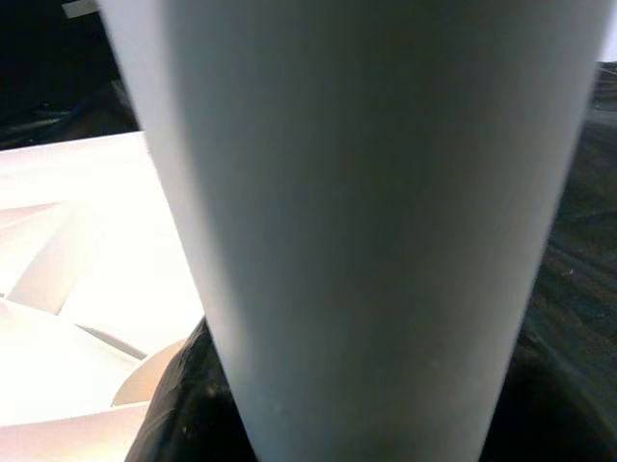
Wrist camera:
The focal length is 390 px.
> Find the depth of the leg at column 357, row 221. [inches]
~1.8 in
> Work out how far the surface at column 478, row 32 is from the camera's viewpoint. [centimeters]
~3.8 cm
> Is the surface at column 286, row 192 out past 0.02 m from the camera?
yes
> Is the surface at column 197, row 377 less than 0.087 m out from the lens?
yes
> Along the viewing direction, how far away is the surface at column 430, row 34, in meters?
~0.037 m
